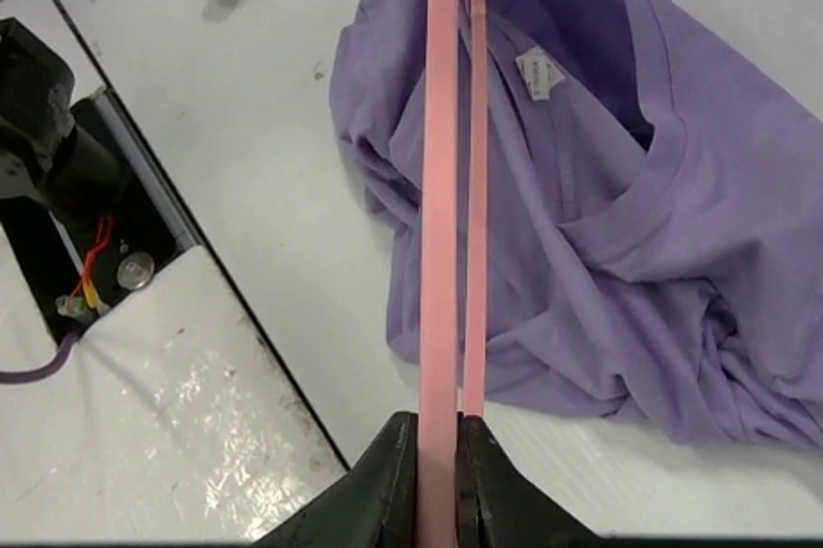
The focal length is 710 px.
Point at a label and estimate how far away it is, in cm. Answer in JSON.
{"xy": [539, 70], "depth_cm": 38.1}
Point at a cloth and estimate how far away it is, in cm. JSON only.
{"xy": [696, 281], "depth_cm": 36.9}
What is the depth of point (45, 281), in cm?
53.6
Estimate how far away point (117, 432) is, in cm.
47.2
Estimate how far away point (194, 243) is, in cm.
51.2
